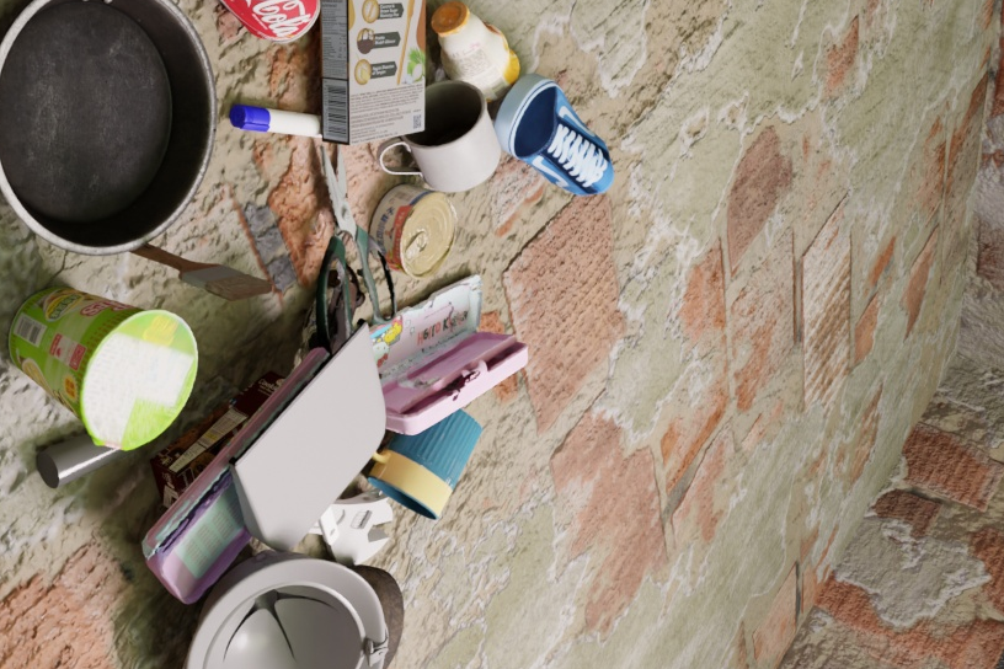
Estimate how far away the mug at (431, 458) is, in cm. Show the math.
Edge pixels: (460, 409), (407, 508)
Physical size ≈ 11.5 cm
Apparent size = √((460 − 407)² + (508 − 409)²) = 112 px
Focal length ≈ 1130 px
Depth = focal length × physical size ÷ apparent size = 1130 × 11.5 ÷ 112 = 116.0 cm
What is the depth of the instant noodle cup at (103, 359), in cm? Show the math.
Edge pixels: (9, 354), (198, 354)
Physical size ≈ 13.2 cm
Apparent size = 198 − 9 = 189 px
Depth = focal length × physical size ÷ apparent size = 1130 × 13.2 ÷ 189 = 78.9 cm
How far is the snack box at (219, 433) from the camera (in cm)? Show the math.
Edge pixels: (280, 374), (160, 503)
Physical size ≈ 15.2 cm
Apparent size = √((280 − 160)² + (503 − 374)²) = 176 px
Depth = focal length × physical size ÷ apparent size = 1130 × 15.2 ÷ 176 = 97.6 cm
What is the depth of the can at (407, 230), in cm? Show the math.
Edge pixels: (413, 184), (414, 277)
Physical size ≈ 8.8 cm
Apparent size = √((414 − 413)² + (277 − 184)²) = 93 px
Depth = focal length × physical size ÷ apparent size = 1130 × 8.8 ÷ 93 = 106.9 cm
